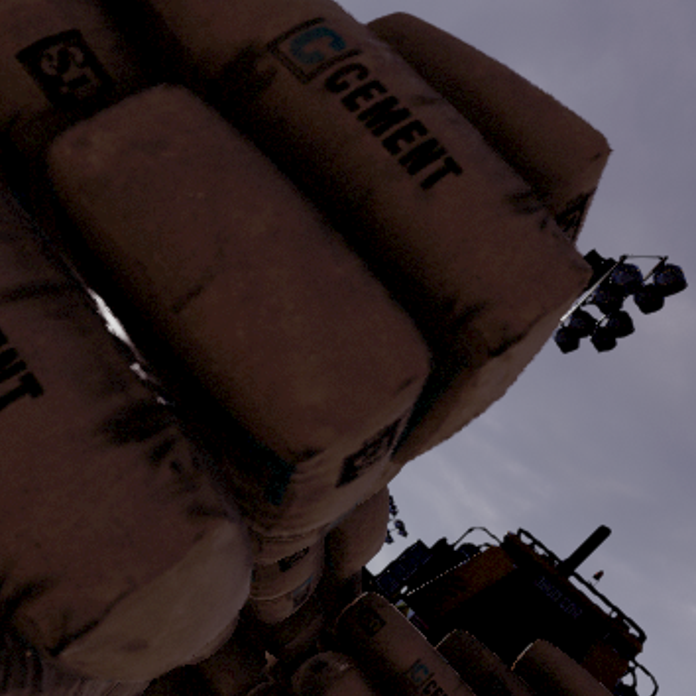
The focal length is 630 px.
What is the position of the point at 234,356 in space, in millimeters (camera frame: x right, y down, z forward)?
(-85, 8, 463)

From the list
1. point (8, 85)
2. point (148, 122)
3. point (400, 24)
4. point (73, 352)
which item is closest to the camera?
point (73, 352)

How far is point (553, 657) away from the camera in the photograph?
2.06 m

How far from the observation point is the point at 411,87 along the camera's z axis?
64 centimetres

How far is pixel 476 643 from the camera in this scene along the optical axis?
6.73 feet

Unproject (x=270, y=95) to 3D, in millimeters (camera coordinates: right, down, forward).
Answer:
(-74, -226, 606)

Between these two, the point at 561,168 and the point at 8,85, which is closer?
the point at 8,85

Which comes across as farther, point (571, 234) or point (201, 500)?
point (571, 234)

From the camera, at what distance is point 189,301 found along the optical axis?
18.7 inches

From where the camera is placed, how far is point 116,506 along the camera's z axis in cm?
39

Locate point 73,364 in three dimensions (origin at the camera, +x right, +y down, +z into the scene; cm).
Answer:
(-19, 1, 43)

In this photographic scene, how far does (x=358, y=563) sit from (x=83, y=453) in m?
1.13

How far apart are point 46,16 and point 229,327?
373 millimetres

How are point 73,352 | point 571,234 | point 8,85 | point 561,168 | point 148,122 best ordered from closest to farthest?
point 73,352, point 148,122, point 8,85, point 561,168, point 571,234

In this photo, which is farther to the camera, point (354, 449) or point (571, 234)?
point (571, 234)

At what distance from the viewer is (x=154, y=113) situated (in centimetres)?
55

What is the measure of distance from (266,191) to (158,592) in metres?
0.32

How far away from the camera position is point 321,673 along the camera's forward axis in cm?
178

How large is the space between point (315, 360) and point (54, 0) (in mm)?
445

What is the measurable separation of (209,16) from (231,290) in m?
0.32

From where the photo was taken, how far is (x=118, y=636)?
39 cm

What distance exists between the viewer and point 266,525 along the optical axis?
0.60 m

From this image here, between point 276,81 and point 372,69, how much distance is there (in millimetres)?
91
